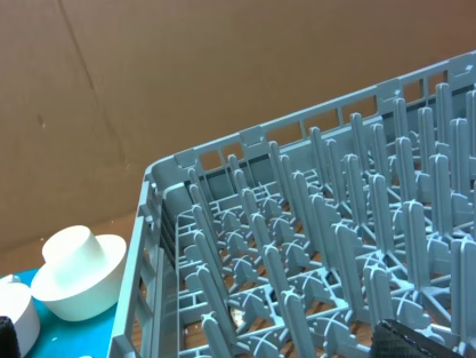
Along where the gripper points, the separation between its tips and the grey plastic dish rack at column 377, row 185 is 8.7 inches.
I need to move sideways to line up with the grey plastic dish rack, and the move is 6.1 inches to the right.
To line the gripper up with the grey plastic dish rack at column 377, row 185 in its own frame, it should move 6.1 inches to the right and 1.9 inches down.
